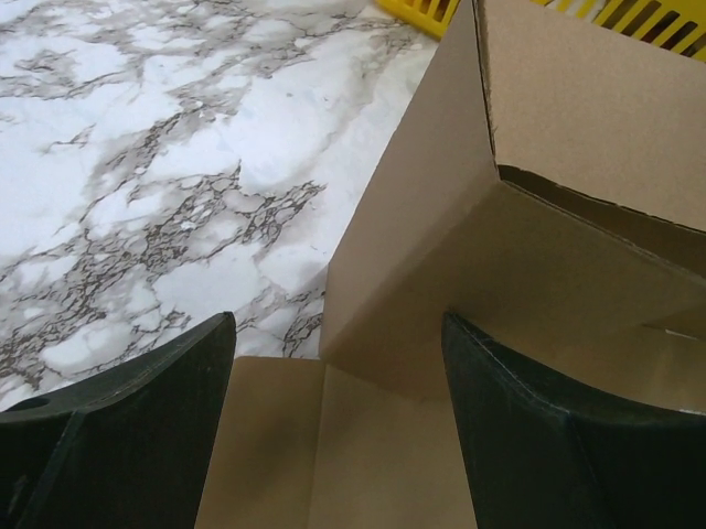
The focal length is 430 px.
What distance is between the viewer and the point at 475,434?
0.361 feet

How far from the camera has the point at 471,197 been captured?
0.10 m

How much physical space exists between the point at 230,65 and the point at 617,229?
0.30m

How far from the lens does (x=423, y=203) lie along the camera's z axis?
4.83 inches

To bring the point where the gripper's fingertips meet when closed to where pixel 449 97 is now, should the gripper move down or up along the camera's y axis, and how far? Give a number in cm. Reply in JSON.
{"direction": "up", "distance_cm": 6.6}

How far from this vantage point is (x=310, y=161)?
0.979 ft

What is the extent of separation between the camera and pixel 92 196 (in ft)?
0.81

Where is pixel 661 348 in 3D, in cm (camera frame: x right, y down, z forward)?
(22.4, 5.8, 31.3)

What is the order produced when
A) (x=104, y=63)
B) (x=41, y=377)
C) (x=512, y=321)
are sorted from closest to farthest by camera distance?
(x=512, y=321), (x=41, y=377), (x=104, y=63)

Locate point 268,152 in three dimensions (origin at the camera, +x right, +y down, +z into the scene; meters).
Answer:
(-0.059, -0.079, 0.292)

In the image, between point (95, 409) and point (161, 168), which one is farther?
point (161, 168)

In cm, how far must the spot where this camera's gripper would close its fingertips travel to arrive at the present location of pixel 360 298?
2.4

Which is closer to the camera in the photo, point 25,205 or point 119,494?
point 119,494

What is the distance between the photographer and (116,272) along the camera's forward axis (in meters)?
0.23

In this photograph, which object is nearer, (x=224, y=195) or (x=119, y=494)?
(x=119, y=494)

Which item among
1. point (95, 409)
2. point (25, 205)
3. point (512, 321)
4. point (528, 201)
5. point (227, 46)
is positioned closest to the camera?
point (95, 409)

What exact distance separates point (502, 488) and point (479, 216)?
5.9 centimetres

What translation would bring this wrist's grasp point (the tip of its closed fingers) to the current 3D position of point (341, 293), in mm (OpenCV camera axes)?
(-1, -7, 61)

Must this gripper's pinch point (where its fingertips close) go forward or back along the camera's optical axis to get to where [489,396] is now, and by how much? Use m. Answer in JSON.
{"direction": "back", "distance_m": 0.051}

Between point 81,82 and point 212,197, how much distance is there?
4.63 inches

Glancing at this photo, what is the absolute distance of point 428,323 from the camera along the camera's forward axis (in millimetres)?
157

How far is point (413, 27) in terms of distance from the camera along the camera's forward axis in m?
0.39

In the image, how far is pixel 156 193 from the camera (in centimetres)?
25.9

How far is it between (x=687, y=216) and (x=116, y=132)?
0.959 ft

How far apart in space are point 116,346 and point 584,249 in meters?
0.22

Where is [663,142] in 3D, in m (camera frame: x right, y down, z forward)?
(0.079, -0.033, 0.110)

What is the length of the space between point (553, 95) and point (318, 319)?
180mm
